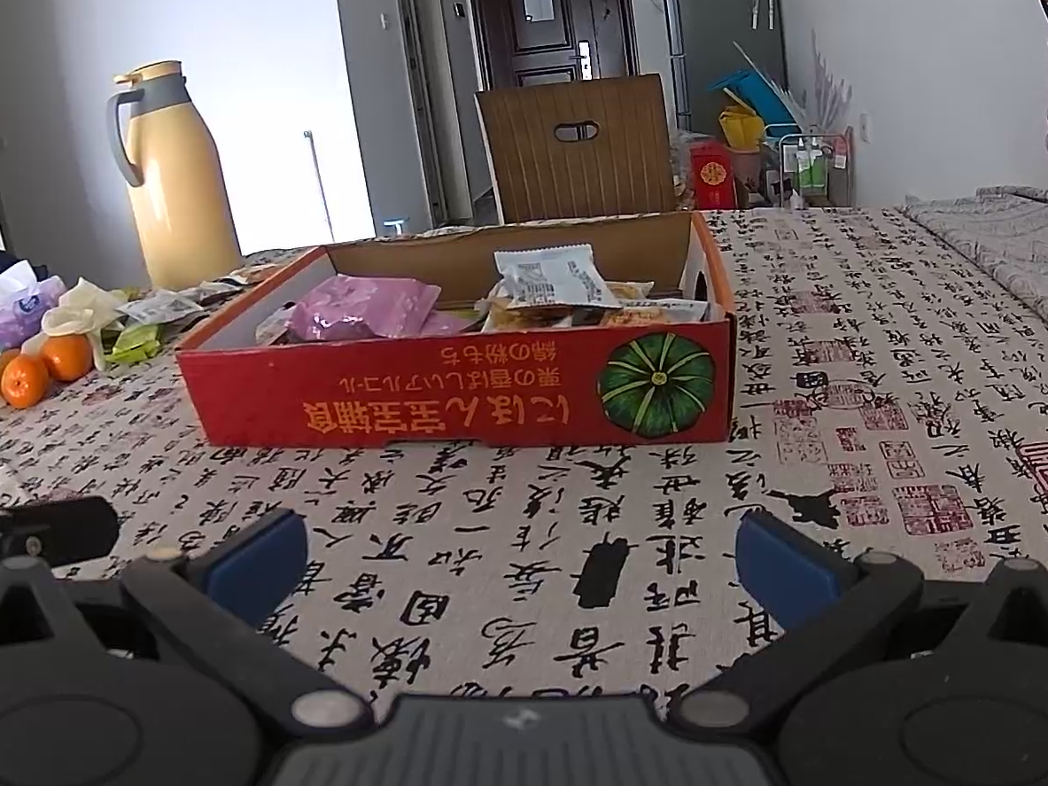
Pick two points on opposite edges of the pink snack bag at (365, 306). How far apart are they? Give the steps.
Actual span ≈ 9.2 cm
Opposite edges: (294, 309), (433, 305)
Span in the image = √((433 - 294)² + (309 - 305)²) = 139 px
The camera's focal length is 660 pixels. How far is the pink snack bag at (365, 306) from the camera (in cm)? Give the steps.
Depth = focal length × actual span / span in the image = 660 × 9.2 / 139 = 43.7 cm
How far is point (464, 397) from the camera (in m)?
0.34
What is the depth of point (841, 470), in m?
0.29
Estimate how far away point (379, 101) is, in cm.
304.4
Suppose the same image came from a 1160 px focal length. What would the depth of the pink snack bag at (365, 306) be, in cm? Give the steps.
Depth = focal length × actual span / span in the image = 1160 × 9.2 / 139 = 76.8 cm
